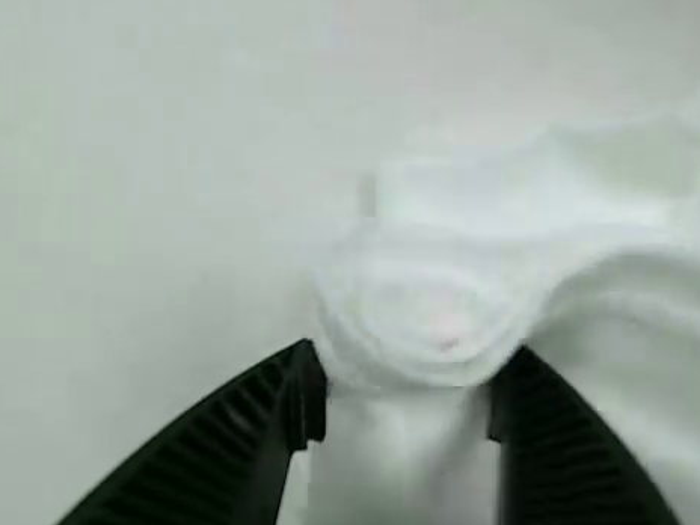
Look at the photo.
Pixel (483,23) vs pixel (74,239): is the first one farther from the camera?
No.
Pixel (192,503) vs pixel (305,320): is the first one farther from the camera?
No.
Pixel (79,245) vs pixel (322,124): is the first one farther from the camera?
Yes.
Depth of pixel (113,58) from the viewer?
Depth: 0.158 metres.
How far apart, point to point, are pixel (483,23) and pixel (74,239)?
About 0.112 metres.
